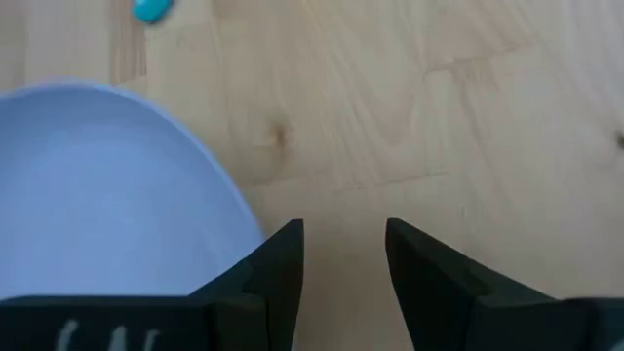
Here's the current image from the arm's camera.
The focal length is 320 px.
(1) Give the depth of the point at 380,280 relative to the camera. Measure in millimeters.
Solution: 124 mm
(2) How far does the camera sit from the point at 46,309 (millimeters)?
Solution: 35 mm
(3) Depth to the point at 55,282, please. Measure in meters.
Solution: 0.161 m
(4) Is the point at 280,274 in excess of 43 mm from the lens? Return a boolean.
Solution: True
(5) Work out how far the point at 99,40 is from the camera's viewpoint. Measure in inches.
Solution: 7.4 in
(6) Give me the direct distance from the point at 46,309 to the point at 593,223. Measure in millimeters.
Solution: 146 mm
